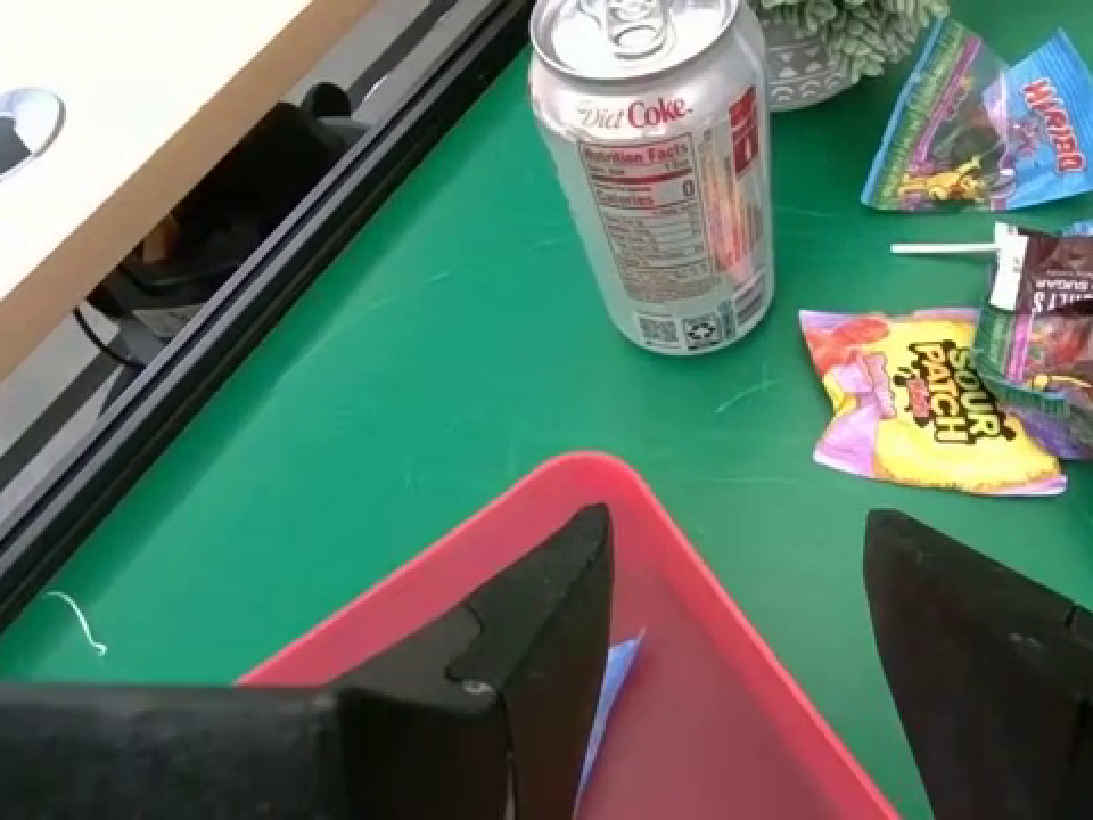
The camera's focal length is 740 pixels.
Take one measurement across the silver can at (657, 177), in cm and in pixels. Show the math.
Real span ~ 6.0 cm
Edge pixels: (561, 180), (768, 174)
Apparent span = sqrt((768 - 561)**2 + (180 - 174)**2) = 207 px
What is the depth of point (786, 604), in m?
0.23
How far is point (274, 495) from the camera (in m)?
0.29
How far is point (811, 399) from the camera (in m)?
0.27
